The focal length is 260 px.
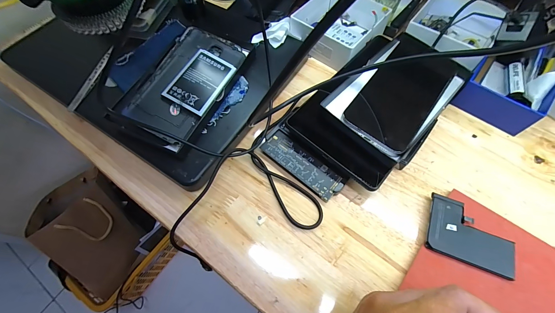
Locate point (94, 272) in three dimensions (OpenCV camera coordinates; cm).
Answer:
(-52.3, 33.0, 72.9)

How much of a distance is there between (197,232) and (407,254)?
212 mm

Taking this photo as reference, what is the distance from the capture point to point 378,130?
0.34 m

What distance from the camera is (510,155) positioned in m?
0.30

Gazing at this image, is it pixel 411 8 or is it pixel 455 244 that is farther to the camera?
pixel 411 8

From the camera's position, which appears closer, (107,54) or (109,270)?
(107,54)

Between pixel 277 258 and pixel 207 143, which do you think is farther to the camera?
pixel 207 143

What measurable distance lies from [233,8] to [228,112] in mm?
222

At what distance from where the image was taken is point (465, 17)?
0.37 m

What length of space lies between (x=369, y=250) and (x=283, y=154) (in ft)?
0.44

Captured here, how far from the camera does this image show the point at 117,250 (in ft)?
2.42

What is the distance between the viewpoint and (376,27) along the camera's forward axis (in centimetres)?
34.7

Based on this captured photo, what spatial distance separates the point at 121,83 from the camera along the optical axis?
0.33 metres

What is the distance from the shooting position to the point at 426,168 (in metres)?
0.29

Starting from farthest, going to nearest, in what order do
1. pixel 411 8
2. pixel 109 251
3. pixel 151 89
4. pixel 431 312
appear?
pixel 109 251 > pixel 411 8 > pixel 151 89 > pixel 431 312

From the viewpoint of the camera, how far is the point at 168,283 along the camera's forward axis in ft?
2.87

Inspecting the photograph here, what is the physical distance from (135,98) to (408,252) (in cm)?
32.9

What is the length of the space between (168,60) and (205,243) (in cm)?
21.7

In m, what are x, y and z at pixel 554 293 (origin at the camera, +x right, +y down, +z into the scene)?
(0.247, 0.122, 0.228)

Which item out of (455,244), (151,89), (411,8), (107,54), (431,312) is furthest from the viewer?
(411,8)

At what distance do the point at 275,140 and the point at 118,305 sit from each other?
2.562 feet

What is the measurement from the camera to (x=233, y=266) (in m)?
0.25

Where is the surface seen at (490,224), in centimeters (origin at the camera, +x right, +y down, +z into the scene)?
(21.1, 6.7, 25.3)
